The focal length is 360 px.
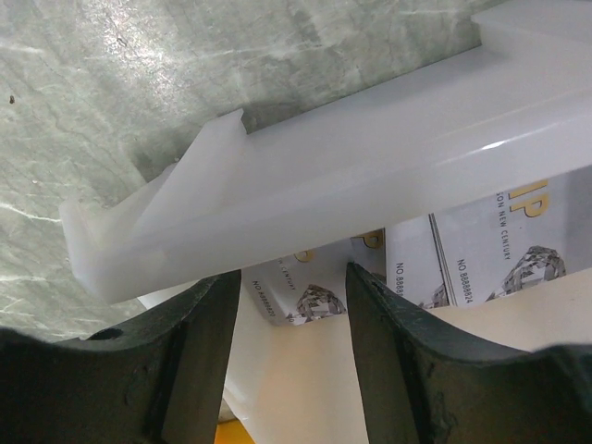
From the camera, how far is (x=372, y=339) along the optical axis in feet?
0.31

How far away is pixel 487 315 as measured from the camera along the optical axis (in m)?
0.15

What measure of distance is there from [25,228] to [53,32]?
9.1 cm

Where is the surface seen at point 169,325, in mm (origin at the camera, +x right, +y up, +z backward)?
(-28, -22, -80)

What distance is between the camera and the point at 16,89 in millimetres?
128

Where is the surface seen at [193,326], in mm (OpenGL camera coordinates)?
(-24, -24, -84)

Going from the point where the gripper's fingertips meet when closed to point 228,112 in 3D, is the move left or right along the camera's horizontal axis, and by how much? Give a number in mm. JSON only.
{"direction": "left", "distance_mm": 25}

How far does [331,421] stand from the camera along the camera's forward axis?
15.3 centimetres

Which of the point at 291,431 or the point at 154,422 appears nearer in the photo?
the point at 154,422

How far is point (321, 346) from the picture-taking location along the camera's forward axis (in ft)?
0.56

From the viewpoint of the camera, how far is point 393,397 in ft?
0.24

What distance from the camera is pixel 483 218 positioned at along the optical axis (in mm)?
134

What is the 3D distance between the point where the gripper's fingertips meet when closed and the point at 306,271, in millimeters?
8

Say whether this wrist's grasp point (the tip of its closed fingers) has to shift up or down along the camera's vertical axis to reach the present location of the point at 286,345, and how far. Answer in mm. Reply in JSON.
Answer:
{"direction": "down", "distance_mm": 39}

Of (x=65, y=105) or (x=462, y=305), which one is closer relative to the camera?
(x=65, y=105)

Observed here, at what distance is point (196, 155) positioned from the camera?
0.12m

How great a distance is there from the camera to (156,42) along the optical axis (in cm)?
11.7

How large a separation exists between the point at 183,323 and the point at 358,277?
0.06 m

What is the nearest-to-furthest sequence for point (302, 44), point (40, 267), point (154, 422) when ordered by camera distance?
1. point (154, 422)
2. point (302, 44)
3. point (40, 267)

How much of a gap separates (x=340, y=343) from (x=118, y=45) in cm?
14.9

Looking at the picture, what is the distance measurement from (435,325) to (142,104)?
11.9 centimetres

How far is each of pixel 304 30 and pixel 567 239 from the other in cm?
12.7

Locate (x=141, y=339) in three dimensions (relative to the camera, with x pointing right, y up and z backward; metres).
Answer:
(-0.030, -0.023, -0.071)

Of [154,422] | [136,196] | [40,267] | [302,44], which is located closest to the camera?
[154,422]

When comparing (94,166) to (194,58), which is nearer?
(194,58)

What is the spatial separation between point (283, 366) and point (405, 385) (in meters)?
0.11

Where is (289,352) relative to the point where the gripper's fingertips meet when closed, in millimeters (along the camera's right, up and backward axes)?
(-4, -42, -21)
